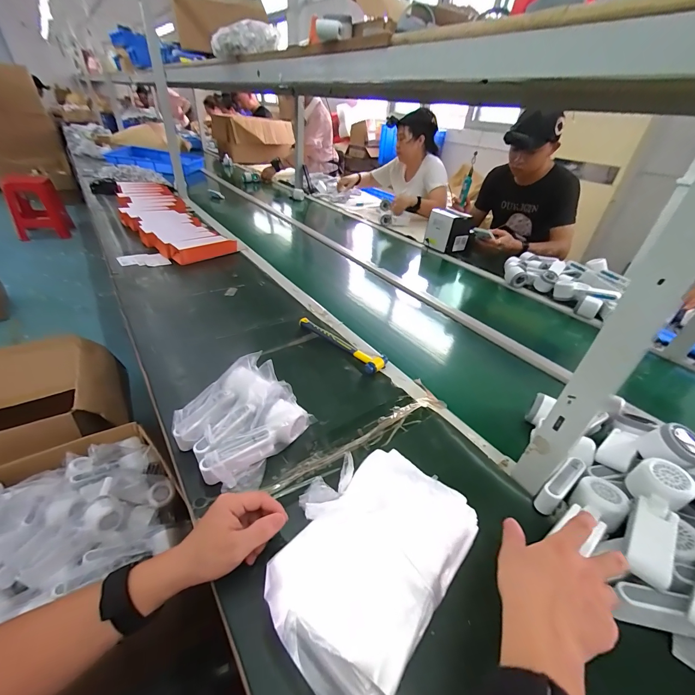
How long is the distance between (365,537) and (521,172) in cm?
151.8

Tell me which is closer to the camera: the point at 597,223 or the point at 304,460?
the point at 304,460

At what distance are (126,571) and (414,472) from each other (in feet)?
1.127

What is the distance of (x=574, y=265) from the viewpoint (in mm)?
1118

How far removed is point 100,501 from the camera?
660 millimetres

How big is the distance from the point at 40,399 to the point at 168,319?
68.7 centimetres

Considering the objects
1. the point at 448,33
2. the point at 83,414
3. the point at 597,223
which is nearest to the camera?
the point at 448,33

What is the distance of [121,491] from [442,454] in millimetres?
687

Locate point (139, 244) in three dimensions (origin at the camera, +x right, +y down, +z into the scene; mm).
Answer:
(-771, -384, 1208)

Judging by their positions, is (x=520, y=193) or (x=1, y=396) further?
(x=520, y=193)

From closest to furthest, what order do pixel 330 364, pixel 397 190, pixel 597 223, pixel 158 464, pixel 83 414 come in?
pixel 330 364, pixel 158 464, pixel 83 414, pixel 397 190, pixel 597 223

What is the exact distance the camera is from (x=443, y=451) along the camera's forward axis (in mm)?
512

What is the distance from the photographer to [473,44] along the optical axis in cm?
93.1

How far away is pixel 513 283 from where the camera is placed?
1.099 m

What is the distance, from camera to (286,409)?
1.666 ft

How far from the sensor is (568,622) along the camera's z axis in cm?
26.6

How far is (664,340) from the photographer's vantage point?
0.847 metres

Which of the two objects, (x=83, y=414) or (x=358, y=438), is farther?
(x=83, y=414)

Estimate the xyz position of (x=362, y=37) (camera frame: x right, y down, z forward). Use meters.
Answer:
(0.024, -0.491, 0.516)

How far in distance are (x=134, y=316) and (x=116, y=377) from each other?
597 mm

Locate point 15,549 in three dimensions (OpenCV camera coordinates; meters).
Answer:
(-0.595, 0.362, 0.583)

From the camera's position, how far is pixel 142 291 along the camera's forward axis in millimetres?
898

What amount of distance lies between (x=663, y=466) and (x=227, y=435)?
590mm
